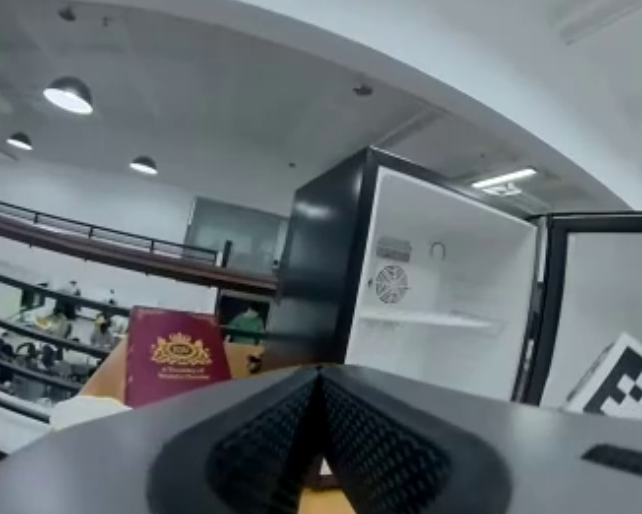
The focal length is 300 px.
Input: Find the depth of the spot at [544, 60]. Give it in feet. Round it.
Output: The distance from the camera to the spot at [544, 60] is 6 feet.
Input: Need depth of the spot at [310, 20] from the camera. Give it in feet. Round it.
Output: The camera sees the spot at [310, 20] at a depth of 4 feet.
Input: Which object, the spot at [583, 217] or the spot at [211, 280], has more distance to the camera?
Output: Between the spot at [211, 280] and the spot at [583, 217], the one that lies farther from the camera is the spot at [211, 280].
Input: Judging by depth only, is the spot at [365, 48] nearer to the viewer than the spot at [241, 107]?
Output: Yes.
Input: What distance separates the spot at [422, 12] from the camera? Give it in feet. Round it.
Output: The distance between the camera and the spot at [422, 12] comes out to 4 feet.
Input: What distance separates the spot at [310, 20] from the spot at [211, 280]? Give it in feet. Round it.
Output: The spot at [310, 20] and the spot at [211, 280] are 4 feet apart.
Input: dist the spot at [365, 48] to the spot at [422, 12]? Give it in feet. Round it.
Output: From the spot at [365, 48] to the spot at [422, 12] it is 2 feet.
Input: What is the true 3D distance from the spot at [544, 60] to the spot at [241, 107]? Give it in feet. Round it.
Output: The Euclidean distance from the spot at [544, 60] to the spot at [241, 107] measures 11 feet.
